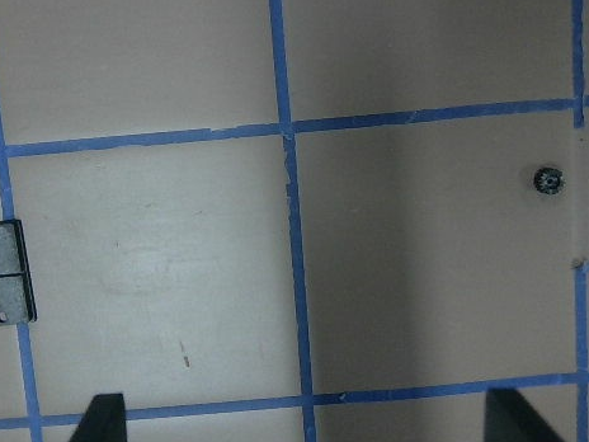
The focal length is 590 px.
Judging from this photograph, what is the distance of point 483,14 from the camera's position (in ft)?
1.530

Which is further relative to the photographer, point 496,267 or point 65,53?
point 496,267

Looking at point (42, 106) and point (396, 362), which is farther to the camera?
point (396, 362)

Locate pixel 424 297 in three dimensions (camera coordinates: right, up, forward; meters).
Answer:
(0.110, -0.065, 0.509)

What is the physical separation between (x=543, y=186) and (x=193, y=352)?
1.057ft

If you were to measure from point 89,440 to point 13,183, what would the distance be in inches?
15.27

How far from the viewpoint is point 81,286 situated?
478mm

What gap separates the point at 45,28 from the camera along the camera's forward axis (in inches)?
17.10

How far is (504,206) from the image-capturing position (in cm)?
50.0

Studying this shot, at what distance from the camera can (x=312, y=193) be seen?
1.581 ft

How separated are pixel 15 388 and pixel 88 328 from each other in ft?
0.267

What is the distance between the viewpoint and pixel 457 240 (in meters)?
0.502

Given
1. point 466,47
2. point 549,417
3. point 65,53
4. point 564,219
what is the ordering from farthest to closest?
point 549,417 → point 564,219 → point 466,47 → point 65,53

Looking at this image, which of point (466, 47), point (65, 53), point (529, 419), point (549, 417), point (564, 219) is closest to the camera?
point (529, 419)

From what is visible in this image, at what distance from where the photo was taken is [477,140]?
486 mm

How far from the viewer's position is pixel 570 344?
0.532 meters

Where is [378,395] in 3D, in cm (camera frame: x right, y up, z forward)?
(7.2, -15.1, 52.3)

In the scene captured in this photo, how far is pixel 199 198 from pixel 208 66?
0.106 metres

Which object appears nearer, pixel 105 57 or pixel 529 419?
pixel 529 419

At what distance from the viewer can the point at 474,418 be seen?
536 millimetres

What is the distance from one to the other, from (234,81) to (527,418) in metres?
0.371

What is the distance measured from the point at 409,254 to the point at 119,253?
24.0 cm

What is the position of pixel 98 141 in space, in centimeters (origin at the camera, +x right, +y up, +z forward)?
(-15.6, 6.3, 45.6)
